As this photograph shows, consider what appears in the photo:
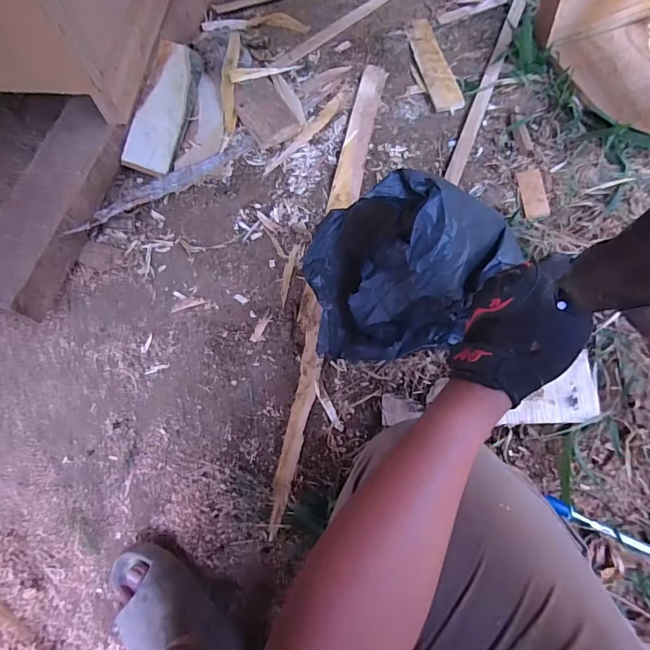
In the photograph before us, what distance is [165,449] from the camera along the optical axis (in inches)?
26.17

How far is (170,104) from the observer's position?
780mm

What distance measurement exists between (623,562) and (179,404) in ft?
2.06

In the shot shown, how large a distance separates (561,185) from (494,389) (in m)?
0.50

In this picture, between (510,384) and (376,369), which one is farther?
(376,369)

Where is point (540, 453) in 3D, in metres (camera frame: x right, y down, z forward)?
(0.279, 0.166, 0.531)

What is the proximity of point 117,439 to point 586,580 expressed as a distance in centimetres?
65.3

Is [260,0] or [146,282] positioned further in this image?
[260,0]

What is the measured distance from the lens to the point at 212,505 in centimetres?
63.9

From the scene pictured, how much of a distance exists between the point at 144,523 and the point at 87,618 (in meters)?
0.20

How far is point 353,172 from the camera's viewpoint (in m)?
0.73

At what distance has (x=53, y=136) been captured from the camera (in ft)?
2.37

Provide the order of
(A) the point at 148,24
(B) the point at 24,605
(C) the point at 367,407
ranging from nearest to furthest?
(C) the point at 367,407
(B) the point at 24,605
(A) the point at 148,24

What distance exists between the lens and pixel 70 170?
0.67 metres

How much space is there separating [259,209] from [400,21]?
21.91 inches

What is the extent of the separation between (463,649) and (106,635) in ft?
2.06

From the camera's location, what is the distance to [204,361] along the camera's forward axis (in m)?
0.67

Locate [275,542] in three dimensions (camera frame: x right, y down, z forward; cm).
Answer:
(-7.4, 32.4, 61.0)

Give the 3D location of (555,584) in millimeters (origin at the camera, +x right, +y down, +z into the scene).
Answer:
(212, 240, 378)

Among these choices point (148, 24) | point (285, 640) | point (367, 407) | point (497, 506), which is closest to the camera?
point (285, 640)

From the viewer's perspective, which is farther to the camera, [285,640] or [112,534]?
[112,534]

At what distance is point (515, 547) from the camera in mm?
391

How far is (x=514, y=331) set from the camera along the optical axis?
317 millimetres
